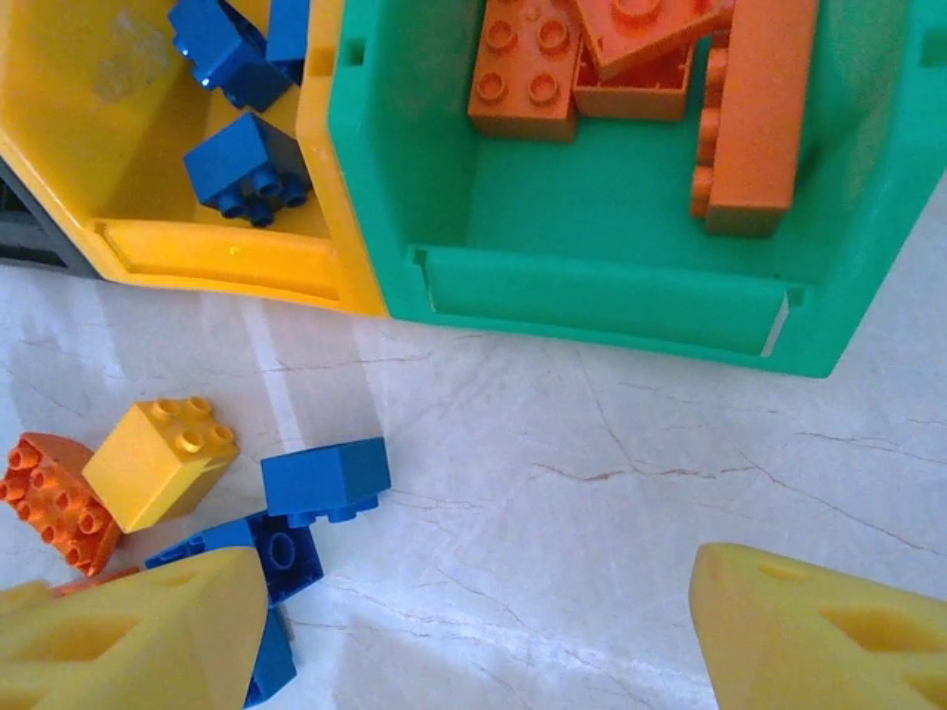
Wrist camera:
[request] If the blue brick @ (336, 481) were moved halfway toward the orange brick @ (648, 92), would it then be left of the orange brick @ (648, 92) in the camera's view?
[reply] yes
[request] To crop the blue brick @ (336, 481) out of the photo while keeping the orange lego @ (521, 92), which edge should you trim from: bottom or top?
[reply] bottom
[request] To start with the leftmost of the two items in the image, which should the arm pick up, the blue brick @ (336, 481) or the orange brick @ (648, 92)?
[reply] the blue brick
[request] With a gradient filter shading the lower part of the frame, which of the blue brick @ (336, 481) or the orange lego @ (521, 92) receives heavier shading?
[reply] the blue brick
